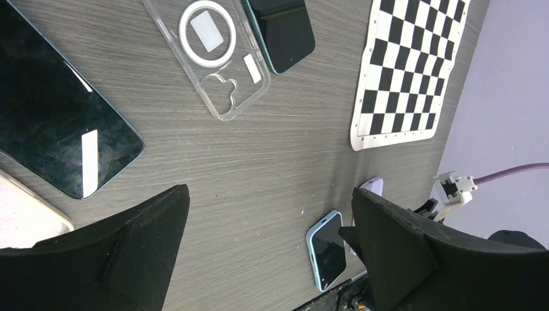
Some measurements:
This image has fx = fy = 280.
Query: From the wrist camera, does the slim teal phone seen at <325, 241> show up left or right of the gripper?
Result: Right for the slim teal phone seen at <325, 241>.
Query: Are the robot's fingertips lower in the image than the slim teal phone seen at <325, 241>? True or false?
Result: False.
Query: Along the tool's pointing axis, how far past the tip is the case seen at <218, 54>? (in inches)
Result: 6 inches or so.
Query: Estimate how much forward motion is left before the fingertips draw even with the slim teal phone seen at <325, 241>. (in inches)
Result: Approx. 4 inches.
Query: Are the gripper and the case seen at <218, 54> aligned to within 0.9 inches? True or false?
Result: false
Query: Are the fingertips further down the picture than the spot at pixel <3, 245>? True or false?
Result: False.
